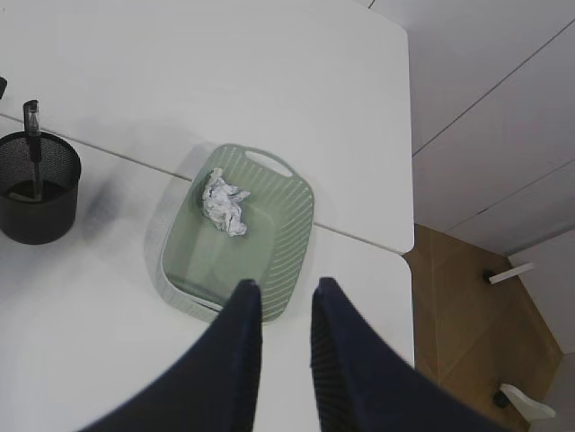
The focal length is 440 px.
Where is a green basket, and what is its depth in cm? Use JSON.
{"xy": [207, 261], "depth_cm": 56.5}
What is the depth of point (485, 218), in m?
1.64
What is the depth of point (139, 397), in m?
0.07
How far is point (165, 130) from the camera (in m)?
0.63
